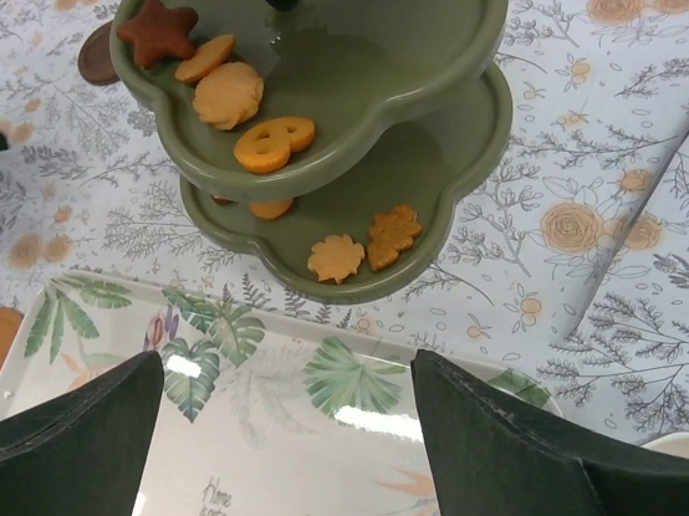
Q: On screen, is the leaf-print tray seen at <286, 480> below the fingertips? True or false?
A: True.
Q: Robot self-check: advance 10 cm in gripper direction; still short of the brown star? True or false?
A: True
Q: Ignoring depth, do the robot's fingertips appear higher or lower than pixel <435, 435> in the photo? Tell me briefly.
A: The robot's fingertips are higher in the photo.
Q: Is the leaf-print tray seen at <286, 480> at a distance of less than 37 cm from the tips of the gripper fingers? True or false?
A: True
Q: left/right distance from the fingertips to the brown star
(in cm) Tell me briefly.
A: From here, 8.3 cm left.
